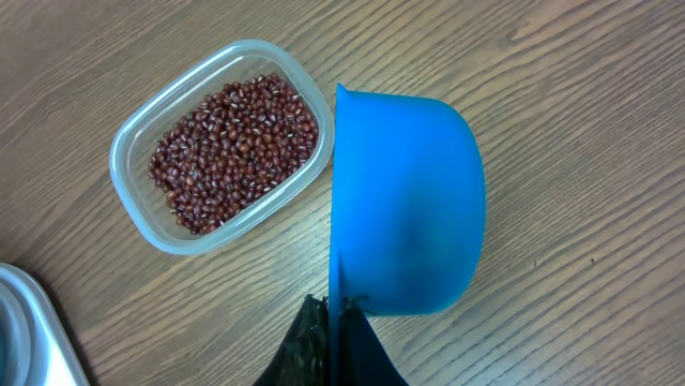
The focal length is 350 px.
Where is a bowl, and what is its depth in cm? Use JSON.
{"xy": [248, 58], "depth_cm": 25.7}
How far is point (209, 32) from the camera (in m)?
0.33
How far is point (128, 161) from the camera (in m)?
0.26
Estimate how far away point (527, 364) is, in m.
0.28
